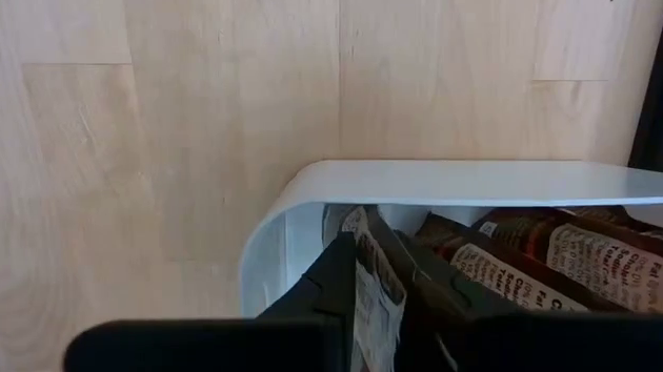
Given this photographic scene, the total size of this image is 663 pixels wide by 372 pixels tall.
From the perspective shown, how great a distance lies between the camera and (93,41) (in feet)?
0.489

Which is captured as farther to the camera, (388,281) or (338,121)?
(338,121)

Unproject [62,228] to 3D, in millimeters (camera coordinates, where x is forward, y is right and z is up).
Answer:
(171, -136, -22)

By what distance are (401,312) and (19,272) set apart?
205mm

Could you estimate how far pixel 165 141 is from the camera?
16.3 cm

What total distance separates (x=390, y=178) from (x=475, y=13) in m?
0.090

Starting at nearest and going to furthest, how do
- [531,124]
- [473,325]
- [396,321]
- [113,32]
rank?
1. [473,325]
2. [396,321]
3. [113,32]
4. [531,124]

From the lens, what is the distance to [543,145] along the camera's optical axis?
0.177m

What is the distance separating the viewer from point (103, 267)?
0.179m

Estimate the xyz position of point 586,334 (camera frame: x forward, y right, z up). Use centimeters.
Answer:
(3.5, 2.6, -1.5)

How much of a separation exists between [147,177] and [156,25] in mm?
70

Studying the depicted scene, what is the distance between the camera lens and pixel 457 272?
0.075 m

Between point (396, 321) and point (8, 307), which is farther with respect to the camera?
point (8, 307)

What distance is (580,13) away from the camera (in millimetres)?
159

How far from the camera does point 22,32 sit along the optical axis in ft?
0.479

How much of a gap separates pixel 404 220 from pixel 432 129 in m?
0.048

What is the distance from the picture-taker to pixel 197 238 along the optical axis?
17.8 centimetres

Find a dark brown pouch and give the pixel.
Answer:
[369,295]
